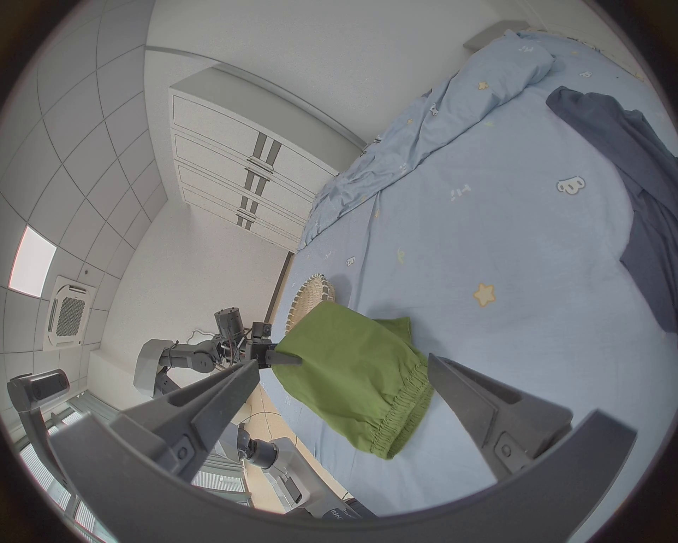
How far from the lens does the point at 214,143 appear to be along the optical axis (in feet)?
3.666

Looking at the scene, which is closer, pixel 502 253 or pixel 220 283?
pixel 502 253

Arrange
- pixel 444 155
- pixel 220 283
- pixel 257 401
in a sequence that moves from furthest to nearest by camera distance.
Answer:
1. pixel 220 283
2. pixel 257 401
3. pixel 444 155

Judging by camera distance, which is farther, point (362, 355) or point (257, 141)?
point (257, 141)

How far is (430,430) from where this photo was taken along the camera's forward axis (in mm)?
207

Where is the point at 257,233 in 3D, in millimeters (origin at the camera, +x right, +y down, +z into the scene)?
(-1096, -522, 2349)

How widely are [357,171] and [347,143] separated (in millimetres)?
877

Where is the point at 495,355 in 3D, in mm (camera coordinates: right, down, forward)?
(214, 113, 188)

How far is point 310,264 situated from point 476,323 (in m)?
0.862

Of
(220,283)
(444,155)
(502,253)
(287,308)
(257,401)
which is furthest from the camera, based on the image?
(220,283)

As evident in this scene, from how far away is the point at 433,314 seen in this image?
30.3 cm

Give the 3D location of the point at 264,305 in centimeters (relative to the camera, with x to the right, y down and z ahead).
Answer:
(-145.4, 66.1, 343.7)

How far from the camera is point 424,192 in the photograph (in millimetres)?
446

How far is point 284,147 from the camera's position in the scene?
1.131 meters

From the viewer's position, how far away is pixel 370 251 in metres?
0.559

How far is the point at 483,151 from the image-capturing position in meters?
0.309

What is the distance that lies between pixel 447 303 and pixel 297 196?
1.587 metres

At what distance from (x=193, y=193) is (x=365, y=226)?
226.2 centimetres

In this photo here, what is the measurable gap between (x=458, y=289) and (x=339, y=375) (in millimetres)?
244

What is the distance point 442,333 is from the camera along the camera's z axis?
27.3 centimetres

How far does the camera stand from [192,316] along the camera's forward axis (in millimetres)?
2726

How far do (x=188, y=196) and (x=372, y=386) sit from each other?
2.722m

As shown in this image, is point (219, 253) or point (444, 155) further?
point (219, 253)
